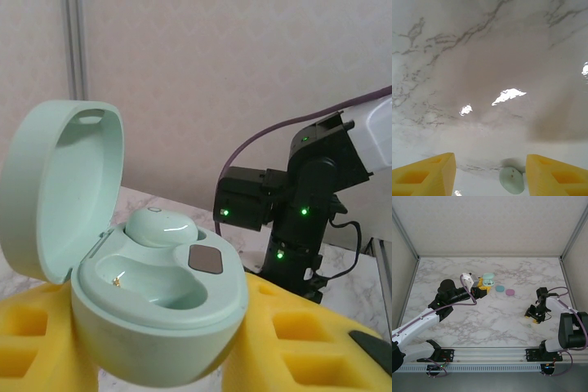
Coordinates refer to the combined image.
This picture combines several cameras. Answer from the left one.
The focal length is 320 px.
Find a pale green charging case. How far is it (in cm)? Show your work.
Location: (158, 326)
Edge pixels: (16, 131), (214, 367)
Size in the image = sqrt((214 - 16)^2 + (367 - 131)^2) = 308 px
Physical size: about 5.8 cm
Distance from the camera = focal length * physical size / size in the image = 320 * 5.8 / 308 = 6.0 cm
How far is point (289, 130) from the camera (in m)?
0.642
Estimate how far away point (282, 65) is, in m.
0.596
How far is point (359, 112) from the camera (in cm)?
29.5
